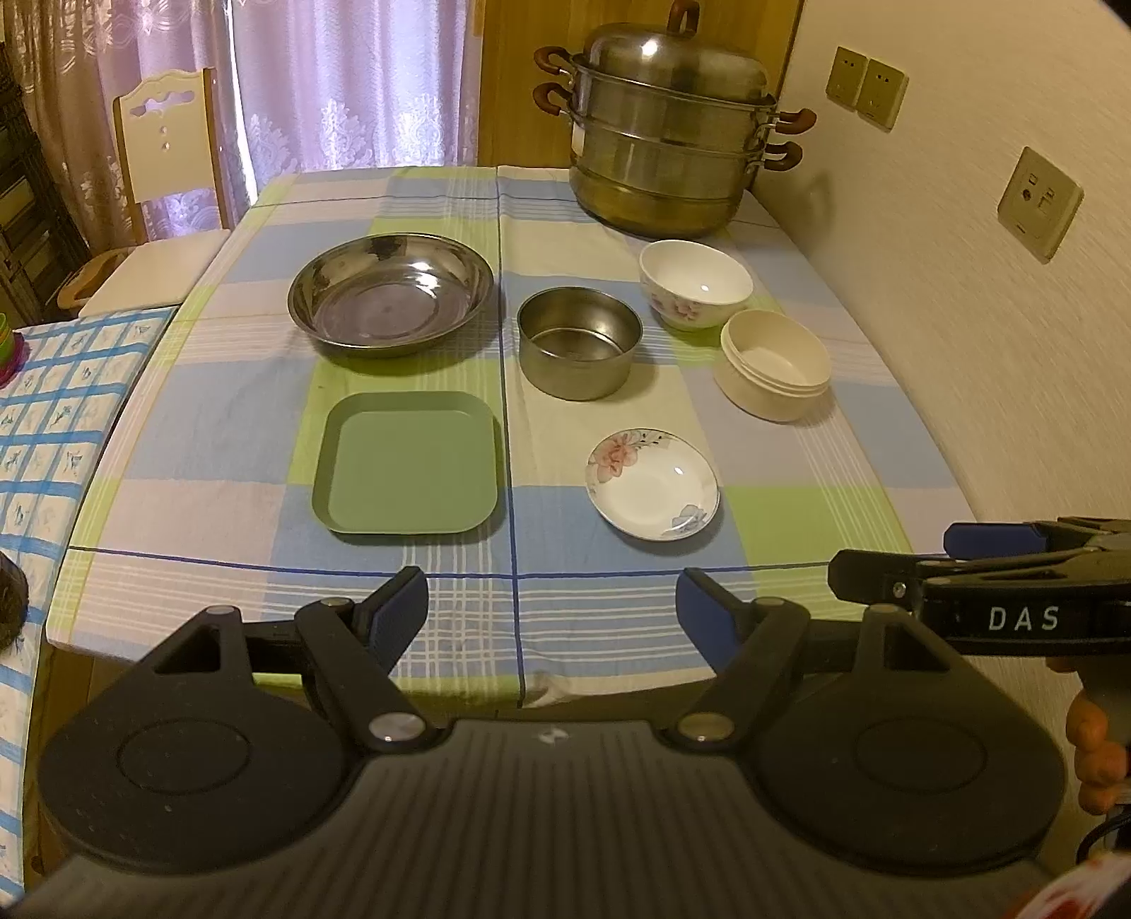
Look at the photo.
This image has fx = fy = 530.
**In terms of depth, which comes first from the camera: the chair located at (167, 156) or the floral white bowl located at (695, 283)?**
The floral white bowl is nearer the lens.

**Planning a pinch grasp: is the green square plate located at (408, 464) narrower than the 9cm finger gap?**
Nope

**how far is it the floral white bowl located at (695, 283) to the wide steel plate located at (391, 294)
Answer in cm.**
It's about 33.6cm.

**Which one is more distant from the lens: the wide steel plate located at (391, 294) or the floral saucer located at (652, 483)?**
The wide steel plate, it's more distant.

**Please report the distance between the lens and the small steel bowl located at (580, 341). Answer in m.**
I'd say 0.518m.

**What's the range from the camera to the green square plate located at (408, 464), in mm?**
The camera is 409mm from the green square plate located at (408, 464).

